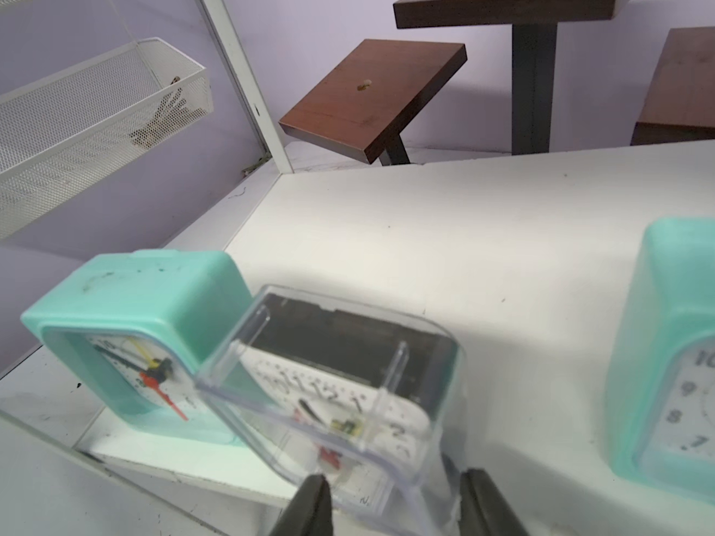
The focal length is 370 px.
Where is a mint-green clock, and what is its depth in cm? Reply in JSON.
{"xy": [142, 311], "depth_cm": 9.8}
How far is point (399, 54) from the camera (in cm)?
39.1
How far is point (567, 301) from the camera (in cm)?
14.6
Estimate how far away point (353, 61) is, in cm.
42.1
